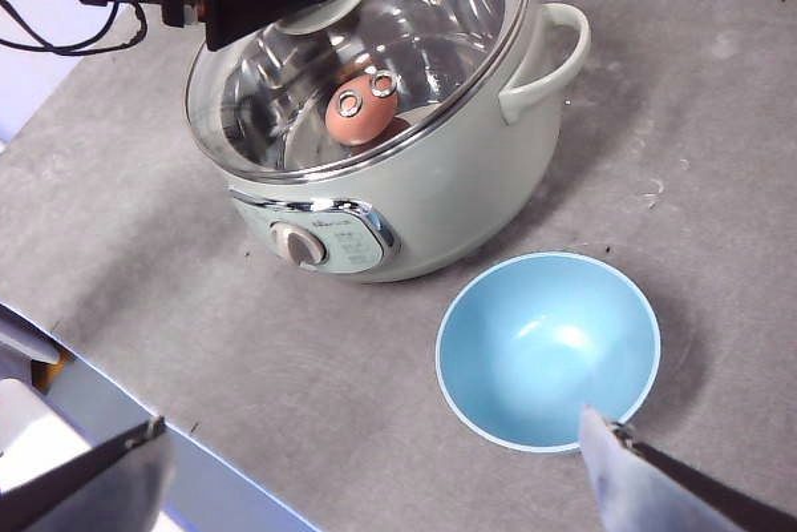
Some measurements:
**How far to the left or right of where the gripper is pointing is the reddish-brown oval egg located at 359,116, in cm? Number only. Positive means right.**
-1.6

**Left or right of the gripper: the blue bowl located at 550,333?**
right

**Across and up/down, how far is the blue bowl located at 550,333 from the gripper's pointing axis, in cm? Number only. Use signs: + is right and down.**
(10.7, 7.4)

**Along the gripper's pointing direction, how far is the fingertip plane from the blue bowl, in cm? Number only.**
23.4

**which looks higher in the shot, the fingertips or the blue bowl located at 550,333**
the blue bowl located at 550,333

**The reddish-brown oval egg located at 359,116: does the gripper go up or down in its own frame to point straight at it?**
up

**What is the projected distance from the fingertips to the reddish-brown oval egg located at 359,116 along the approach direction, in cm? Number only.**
34.0

